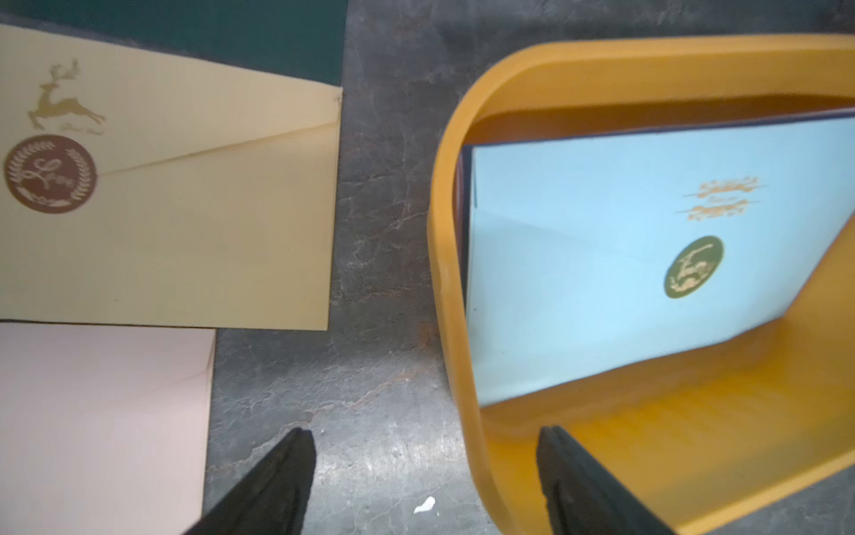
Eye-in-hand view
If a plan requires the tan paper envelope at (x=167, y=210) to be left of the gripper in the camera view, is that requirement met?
yes
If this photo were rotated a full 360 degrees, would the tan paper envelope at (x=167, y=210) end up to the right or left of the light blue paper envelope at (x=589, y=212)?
left
